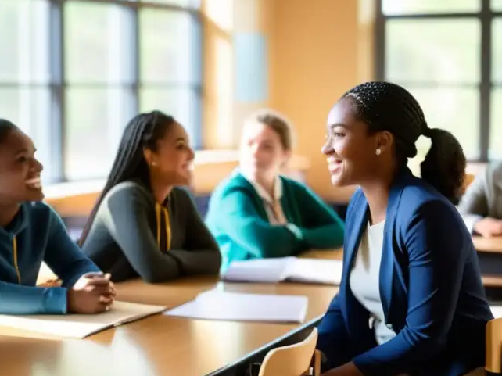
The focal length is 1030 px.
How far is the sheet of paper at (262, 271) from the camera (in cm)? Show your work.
Endpoints: (221, 272), (287, 269)
Real size ≈ 22.7 cm
Size in pixels = √((287 - 221)² + (272 - 269)²) = 66 px
Depth = focal length × real size / size in pixels = 1030 × 22.7 / 66 = 354.3 cm
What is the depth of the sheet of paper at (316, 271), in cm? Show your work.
Endpoints: (286, 269), (342, 273)
Real size ≈ 18.9 cm
Size in pixels = √((342 - 286)² + (273 - 269)²) = 56 px
Depth = focal length × real size / size in pixels = 1030 × 18.9 / 56 = 347.6 cm
